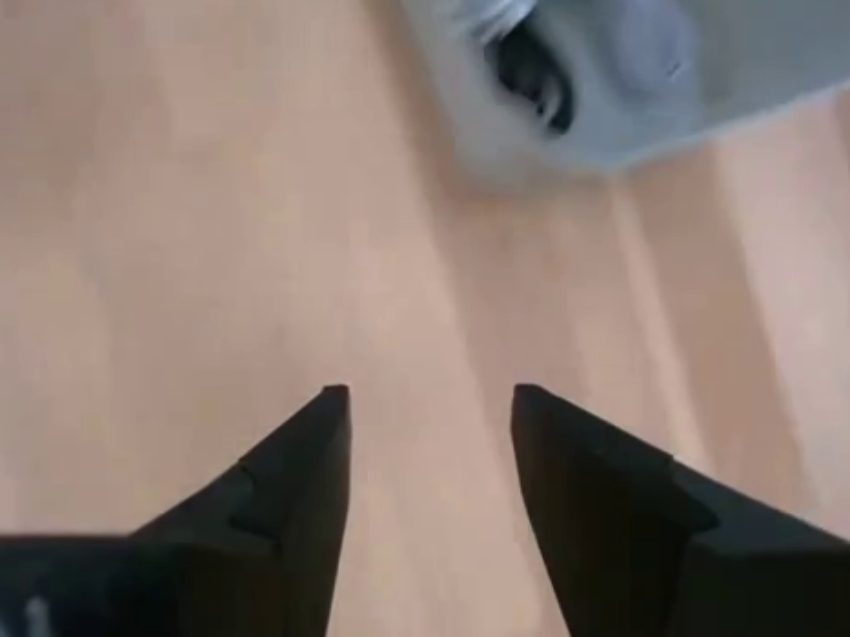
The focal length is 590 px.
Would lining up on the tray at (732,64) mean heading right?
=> yep
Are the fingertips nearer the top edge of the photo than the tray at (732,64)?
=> nope
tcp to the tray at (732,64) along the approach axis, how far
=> 17.8 centimetres
